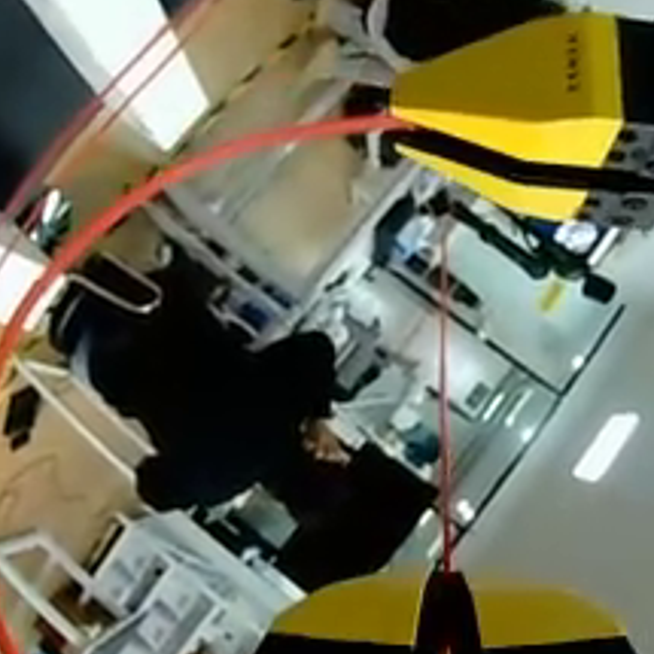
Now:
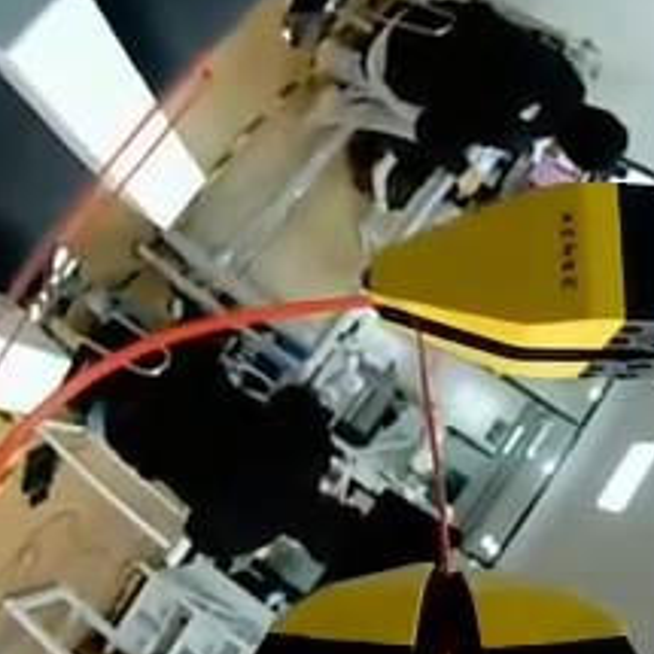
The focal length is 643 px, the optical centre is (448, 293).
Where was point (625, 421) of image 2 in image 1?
[604, 391]
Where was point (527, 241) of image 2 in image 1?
[536, 61]
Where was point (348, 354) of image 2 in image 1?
[334, 305]
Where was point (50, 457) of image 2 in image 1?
[33, 400]
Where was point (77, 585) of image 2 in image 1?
[55, 532]
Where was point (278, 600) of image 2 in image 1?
[253, 556]
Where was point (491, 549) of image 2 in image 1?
[466, 513]
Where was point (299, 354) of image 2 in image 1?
[286, 303]
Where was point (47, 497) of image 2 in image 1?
[28, 441]
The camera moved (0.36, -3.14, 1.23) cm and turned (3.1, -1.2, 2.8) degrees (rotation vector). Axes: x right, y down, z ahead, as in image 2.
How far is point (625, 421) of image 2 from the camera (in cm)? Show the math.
In image 1: (604, 391)
Lens distortion: too large to triangulate
Depth: about 588.0 cm
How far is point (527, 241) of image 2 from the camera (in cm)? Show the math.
In image 1: (536, 61)
Lens distortion: too large to triangulate
Depth: about 11.1 cm
